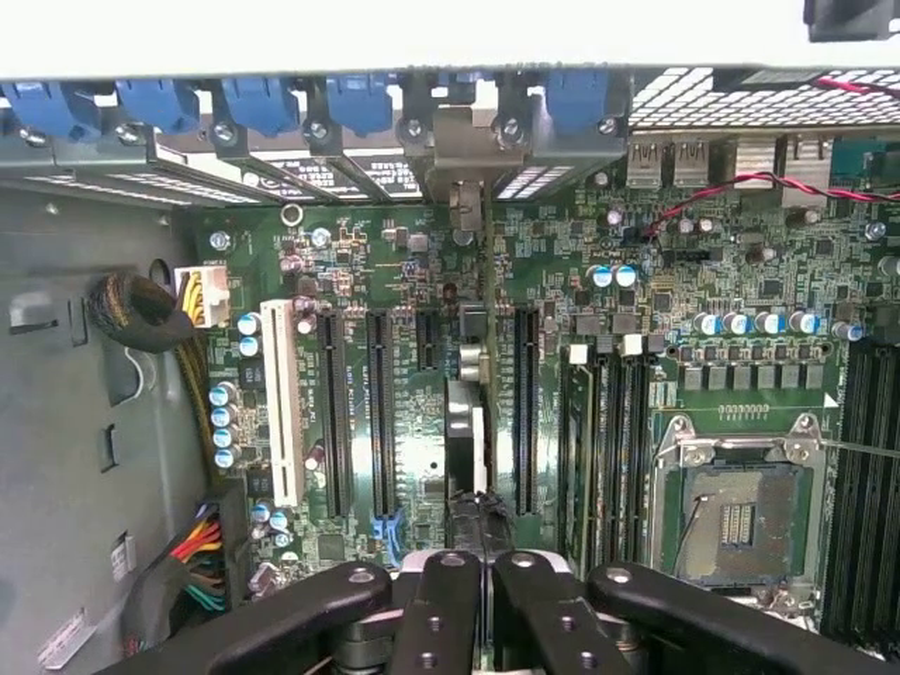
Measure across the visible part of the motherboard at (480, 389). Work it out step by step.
Real size ≈ 27.2 cm
Edge pixels: (212, 383), (842, 399)
Size in pixels = √((842 − 212)² + (399 − 383)²) = 630 px
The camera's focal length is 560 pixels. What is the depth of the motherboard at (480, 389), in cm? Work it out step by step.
Distance = focal length × real size ÷ size in pixels = 560 × 27.2 ÷ 630 = 24.2 cm
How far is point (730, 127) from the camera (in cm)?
18.5
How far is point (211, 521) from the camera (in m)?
0.22
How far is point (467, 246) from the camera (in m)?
0.23
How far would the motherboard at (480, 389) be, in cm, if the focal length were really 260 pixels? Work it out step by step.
Distance = focal length × real size ÷ size in pixels = 260 × 27.2 ÷ 630 = 11.2 cm
